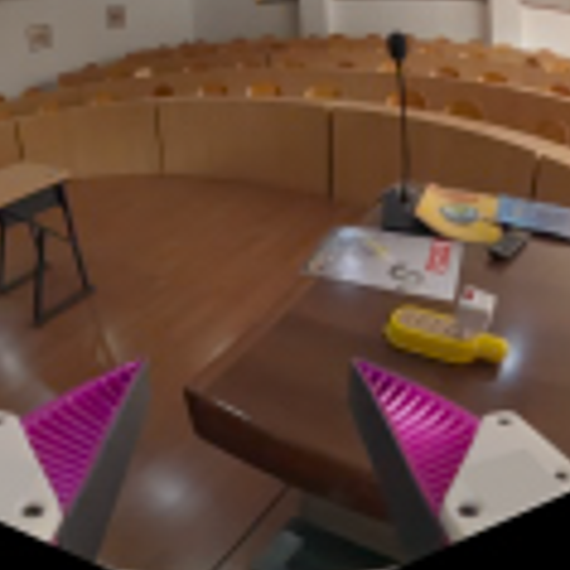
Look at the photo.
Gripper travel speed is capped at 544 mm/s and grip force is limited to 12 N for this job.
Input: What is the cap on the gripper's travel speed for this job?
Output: 544 mm/s
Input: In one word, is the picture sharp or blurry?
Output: Blurry
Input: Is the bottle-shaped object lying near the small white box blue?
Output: No, the bottle-shaped object is yellow.
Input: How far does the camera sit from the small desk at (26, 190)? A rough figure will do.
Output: About 6 ft.
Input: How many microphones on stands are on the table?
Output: Just one
